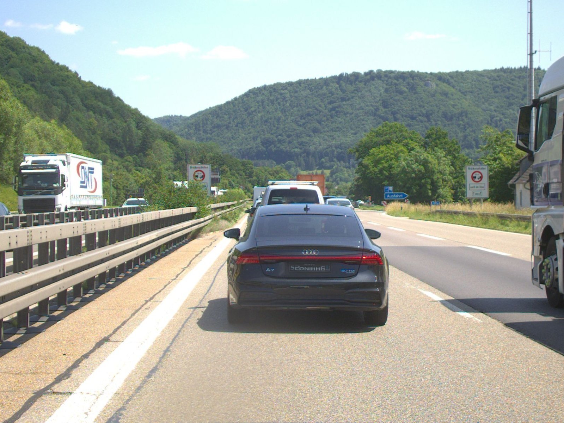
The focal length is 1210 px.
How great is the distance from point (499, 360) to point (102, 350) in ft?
12.5

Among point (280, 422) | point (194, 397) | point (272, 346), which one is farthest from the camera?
point (272, 346)

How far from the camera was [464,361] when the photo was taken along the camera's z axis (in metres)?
11.2

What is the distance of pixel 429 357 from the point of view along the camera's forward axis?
11.5m

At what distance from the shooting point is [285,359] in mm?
11034

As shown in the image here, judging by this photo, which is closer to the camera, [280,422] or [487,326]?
[280,422]

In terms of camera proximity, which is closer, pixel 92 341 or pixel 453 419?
pixel 453 419

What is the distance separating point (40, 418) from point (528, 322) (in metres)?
8.19

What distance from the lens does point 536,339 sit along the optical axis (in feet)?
43.1

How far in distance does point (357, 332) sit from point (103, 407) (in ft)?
17.5

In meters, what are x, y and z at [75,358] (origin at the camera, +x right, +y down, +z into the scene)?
(-1.90, 1.34, 11.10)

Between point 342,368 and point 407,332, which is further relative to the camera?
point 407,332

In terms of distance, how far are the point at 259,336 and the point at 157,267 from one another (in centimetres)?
1229

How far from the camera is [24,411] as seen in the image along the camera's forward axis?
841 cm

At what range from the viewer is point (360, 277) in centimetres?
1299

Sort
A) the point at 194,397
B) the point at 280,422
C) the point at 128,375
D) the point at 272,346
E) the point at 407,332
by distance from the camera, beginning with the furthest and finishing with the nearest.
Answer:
the point at 407,332 → the point at 272,346 → the point at 128,375 → the point at 194,397 → the point at 280,422

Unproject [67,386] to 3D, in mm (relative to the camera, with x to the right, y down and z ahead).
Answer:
(-1685, 1365, 9494)

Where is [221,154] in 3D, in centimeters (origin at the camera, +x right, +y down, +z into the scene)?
(-364, -341, 7305)

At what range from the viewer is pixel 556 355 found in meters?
11.8

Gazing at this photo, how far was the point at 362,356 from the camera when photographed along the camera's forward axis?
11478mm

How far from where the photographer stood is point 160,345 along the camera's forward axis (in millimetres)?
12231

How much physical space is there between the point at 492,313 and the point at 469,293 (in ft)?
10.4

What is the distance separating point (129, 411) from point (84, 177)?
6128 centimetres
